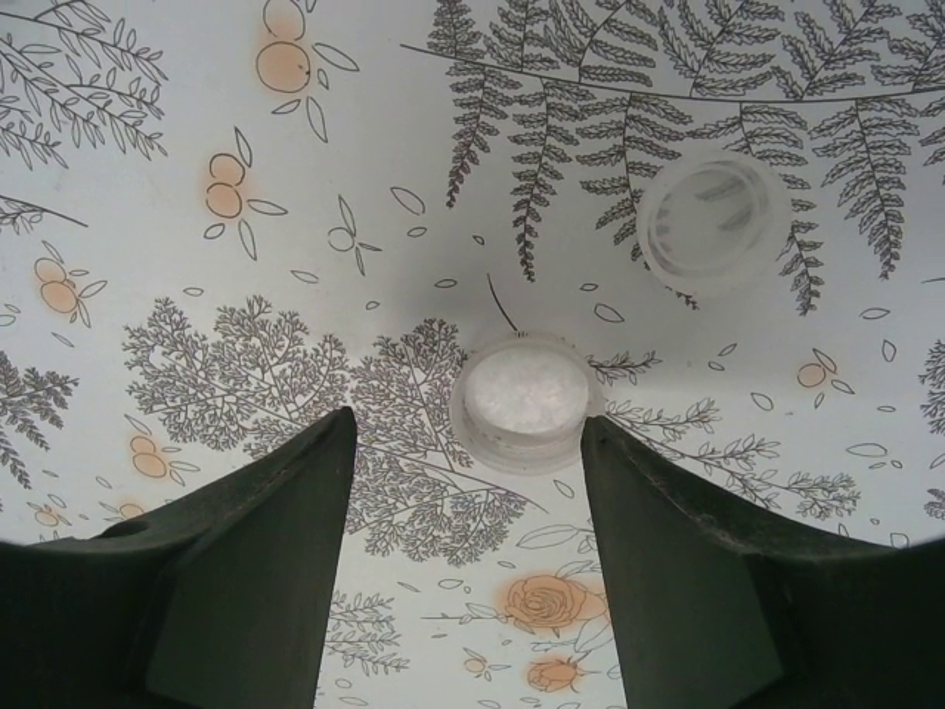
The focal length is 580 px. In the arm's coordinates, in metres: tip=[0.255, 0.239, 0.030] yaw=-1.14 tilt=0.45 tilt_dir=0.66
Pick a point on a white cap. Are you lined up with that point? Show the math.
White cap: pixel (713, 214)
Where the gripper would land: (477, 389)
Gap right in the image ≈ 0.058 m
Gap up in the image ≈ 0.052 m
Image right, in the arm's axes = (cos(yaw), sin(yaw)) = (cos(-1.14), sin(-1.14)) = (0.418, -0.909)
Image up, in the arm's axes = (-sin(yaw), cos(yaw)) = (0.909, 0.418)
Move = gap right × image right + gap up × image up = 0.058 × (0.418, -0.909) + 0.052 × (0.909, 0.418) = (0.072, -0.031) m
Target = tip + move = (0.255, 0.239) + (0.072, -0.031) = (0.327, 0.208) m
Length of the move = √(0.072² + (-0.031)²) = 0.078 m
Lined up (within 0.02 m)? 0.078 ≥ 0.02, so no
